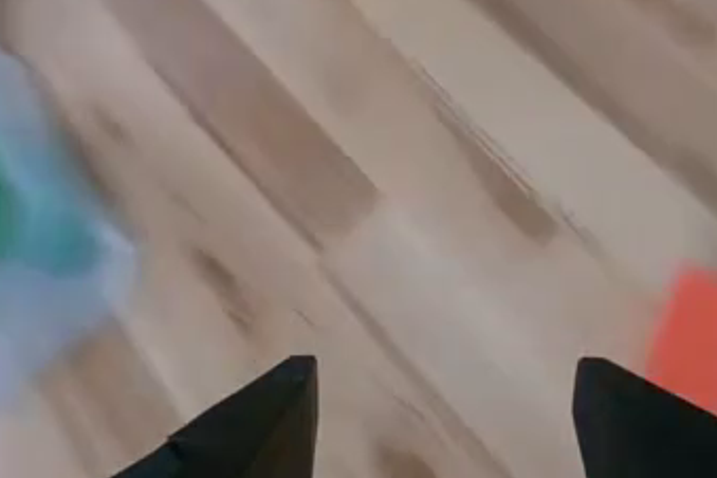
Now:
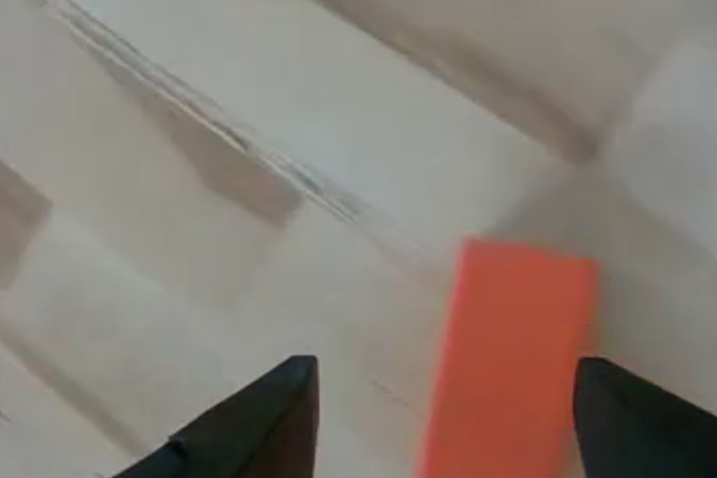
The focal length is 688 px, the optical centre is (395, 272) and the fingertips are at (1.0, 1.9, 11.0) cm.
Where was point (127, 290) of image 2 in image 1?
[425, 264]
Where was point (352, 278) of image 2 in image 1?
[586, 288]
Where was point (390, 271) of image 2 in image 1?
[613, 290]
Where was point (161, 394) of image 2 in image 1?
[434, 338]
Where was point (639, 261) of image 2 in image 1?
out of view
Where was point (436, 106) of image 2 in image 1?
[662, 189]
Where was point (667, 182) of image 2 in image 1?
out of view
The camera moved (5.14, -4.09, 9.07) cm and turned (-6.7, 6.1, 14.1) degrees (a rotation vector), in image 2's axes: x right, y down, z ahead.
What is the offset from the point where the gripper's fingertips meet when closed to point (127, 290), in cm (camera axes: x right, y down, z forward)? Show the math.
Same point in image 1: (425, 264)
Lens distortion: small
Corrected for the turn = (425, 264) rotated by (6.7, -6.1, -14.1) degrees = (339, 186)
Disparity in x = 339 - 127 = 212 px
Pixels from centre = 339 - 395 = -56 px
Depth = (focal length * move right - pixels from centre * move ahead) / disparity = (688 * 5.14 - (-56) * 9.07) / 212 = (3536.32 - (-507.92)) / 212 = 4044.24 / 212 = 19.1 cm
Right of the camera = (x - centre x) * depth / focal length = (127 - 395) * 19.1 / 688 = -7.4 cm
Down from the camera = (y - centre y) * depth / focal length = (290 - 272) * 19.1 / 688 = 0.5 cm
Offset = (right, down, depth) - fingertips = (-7.4, 0.5, 19.1) - (1.0, 1.9, 11.0) = (-8.4, -1.4, 8.1) cm
Between the fingers? no
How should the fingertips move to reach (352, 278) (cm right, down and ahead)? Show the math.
Same point in image 1: (586, 288)
Lens distortion: small
Corrected for the turn = (586, 288) rotated by (6.7, -6.1, -14.1) degrees = (499, 171)
Disparity in x = 499 - 352 = 147 px
Pixels from centre = 499 - 395 = 104 px
Depth = (focal length * move right - pixels from centre * move ahead) / disparity = (688 * 5.14 - 104 * 9.07) / 147 = (3536.32 - 943.28) / 147 = 2593.04 / 147 = 17.6 cm
Right of the camera = (x - centre x) * depth / focal length = (352 - 395) * 17.6 / 688 = -1.1 cm
Down from the camera = (y - centre y) * depth / focal length = (278 - 272) * 17.6 / 688 = 0.2 cm
Offset = (right, down, depth) - fingertips = (-1.1, 0.2, 17.6) - (1.0, 1.9, 11.0) = (-2.1, -1.7, 6.6) cm
Between the fingers? no
